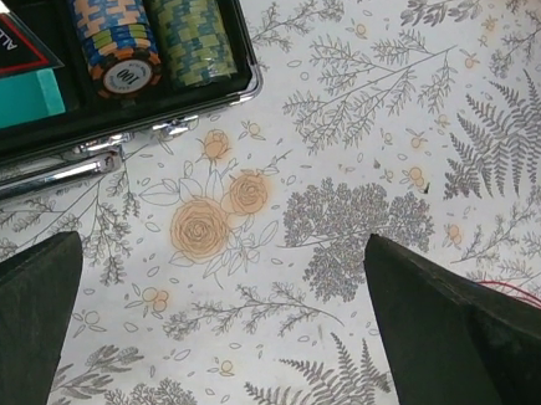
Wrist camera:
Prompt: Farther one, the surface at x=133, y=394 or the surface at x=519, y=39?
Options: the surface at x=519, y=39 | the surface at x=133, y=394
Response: the surface at x=519, y=39

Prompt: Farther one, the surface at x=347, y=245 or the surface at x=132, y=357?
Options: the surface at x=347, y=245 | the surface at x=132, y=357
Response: the surface at x=347, y=245

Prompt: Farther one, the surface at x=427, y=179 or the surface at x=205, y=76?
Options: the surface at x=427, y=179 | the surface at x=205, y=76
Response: the surface at x=427, y=179

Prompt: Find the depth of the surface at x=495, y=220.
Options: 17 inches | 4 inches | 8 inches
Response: 17 inches

